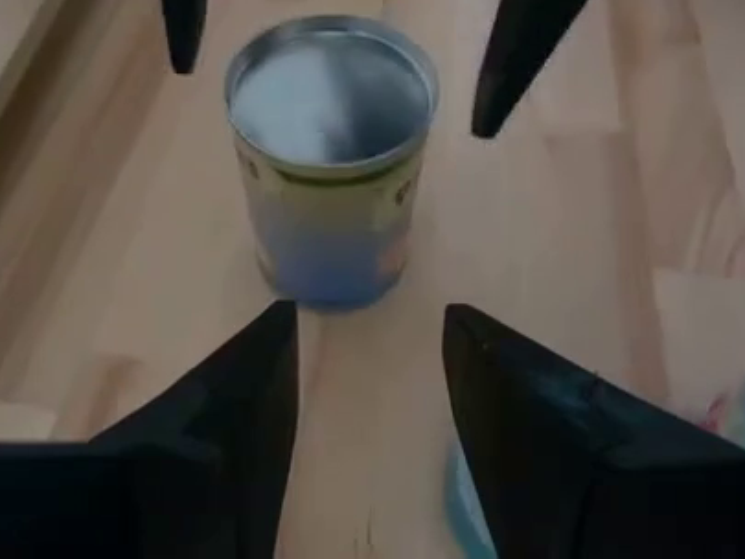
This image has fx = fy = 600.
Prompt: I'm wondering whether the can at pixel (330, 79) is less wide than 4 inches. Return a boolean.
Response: true

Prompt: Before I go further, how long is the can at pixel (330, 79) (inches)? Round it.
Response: about 4 inches

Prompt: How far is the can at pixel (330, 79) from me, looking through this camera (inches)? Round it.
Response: about 7 inches

